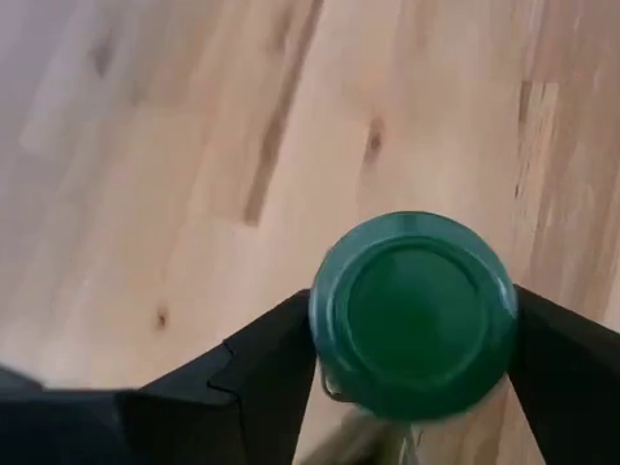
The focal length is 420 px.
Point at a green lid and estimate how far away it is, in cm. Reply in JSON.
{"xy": [412, 296], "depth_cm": 9.0}
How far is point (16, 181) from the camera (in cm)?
25.7
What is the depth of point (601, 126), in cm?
19.7
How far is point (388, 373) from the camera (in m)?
0.09
